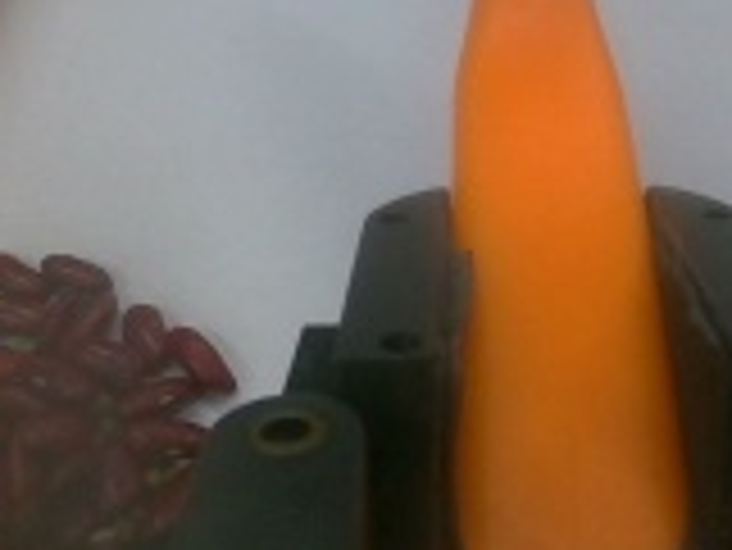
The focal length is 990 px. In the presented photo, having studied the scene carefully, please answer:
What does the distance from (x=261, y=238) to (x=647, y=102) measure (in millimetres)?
89

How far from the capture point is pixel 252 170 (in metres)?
0.216

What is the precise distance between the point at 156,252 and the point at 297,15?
7.6 centimetres

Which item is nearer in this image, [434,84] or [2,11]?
[434,84]

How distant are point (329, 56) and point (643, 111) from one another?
2.96 inches

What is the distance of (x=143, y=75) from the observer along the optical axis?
24.1cm

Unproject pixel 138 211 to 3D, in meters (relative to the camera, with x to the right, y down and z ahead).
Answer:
(-0.047, -0.014, 0.215)

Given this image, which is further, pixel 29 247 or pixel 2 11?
pixel 2 11

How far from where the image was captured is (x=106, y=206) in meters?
0.216

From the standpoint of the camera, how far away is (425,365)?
76mm

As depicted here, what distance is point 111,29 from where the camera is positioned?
0.253 m

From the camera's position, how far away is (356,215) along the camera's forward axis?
0.671 ft

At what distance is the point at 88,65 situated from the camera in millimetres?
246

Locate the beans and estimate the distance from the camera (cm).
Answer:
(38,397), 18.4 cm

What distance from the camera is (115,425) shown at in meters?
0.180

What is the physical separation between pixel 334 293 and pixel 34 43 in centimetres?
11.5

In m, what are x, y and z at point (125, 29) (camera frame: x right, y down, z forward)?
(-0.060, -0.062, 0.252)
